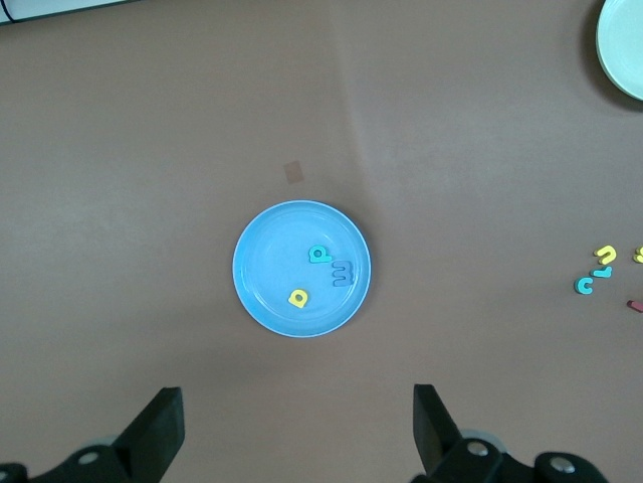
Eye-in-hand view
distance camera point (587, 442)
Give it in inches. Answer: Point (587, 442) sits about 23.2 in away.
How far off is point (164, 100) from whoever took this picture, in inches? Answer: The depth is 22.4 in.
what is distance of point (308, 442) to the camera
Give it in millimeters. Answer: Approximately 601 mm.
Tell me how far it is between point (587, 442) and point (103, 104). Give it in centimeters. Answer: Just about 88.8 cm.
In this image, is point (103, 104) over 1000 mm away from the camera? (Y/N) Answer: N
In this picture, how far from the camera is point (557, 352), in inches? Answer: Looks like 22.9 in.
